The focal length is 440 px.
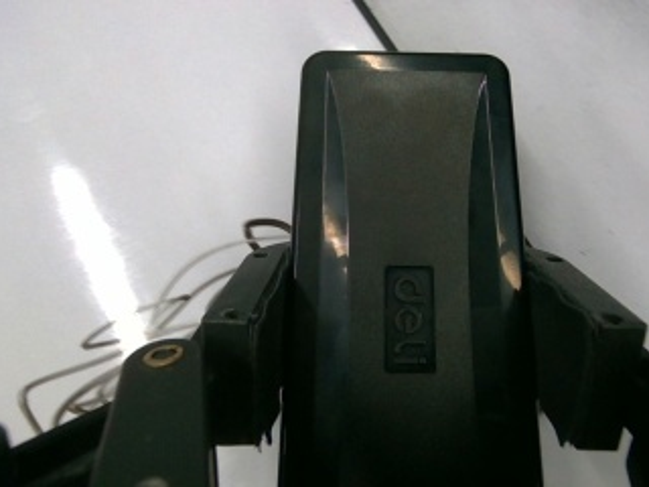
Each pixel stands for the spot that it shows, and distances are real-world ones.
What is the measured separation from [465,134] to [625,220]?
7.6 centimetres

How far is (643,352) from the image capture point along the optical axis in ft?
0.203

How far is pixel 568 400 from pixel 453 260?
2.9 centimetres

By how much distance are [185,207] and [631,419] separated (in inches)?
4.42

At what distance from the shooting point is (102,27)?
0.143 m

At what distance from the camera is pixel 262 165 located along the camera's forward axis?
129 millimetres

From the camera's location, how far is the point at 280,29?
14.1 centimetres

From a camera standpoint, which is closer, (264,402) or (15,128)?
(264,402)

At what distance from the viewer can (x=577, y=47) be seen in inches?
5.51

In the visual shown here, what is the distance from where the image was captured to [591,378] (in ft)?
0.202

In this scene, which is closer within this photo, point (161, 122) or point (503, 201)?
point (503, 201)

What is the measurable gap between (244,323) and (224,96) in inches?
3.63

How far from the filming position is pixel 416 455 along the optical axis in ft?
0.232

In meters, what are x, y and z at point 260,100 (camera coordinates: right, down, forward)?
(-0.019, -0.043, 0.134)

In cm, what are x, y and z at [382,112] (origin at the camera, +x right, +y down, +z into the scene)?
(1.1, -2.6, 8.6)

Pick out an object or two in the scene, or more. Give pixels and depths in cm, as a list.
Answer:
- eraser (404, 274): 7.8 cm

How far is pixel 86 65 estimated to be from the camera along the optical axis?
14.0 centimetres

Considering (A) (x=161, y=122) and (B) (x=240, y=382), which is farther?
(A) (x=161, y=122)
